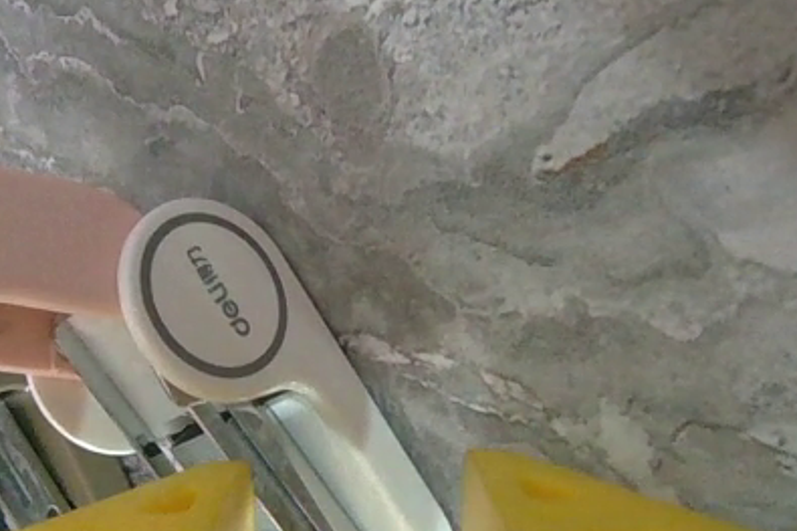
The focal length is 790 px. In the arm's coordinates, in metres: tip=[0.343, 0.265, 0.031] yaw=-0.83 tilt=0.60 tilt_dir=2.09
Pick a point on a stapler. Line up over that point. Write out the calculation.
Stapler: at (243, 317)
Where the gripper would land: (398, 451)
Gap right in the picture: about -0.016 m
Gap up in the picture: about 0.019 m
Picture right, in the arm's axes = (cos(yaw), sin(yaw)) = (cos(-0.83), sin(-0.83)) = (0.675, -0.738)
Picture up, in the arm's axes = (-sin(yaw), cos(yaw)) = (0.738, 0.675)
Move = gap right * picture right + gap up * picture up = -0.016 * (0.675, -0.738) + 0.019 * (0.738, 0.675) = (0.003, 0.025) m
Goal = tip + move = (0.343, 0.265) + (0.003, 0.025) = (0.346, 0.290) m
Length of the move = sqrt(0.003^2 + 0.025^2) = 0.025 m
Lined up before the move (within 0.02 m)? 0.025 >= 0.02, so no
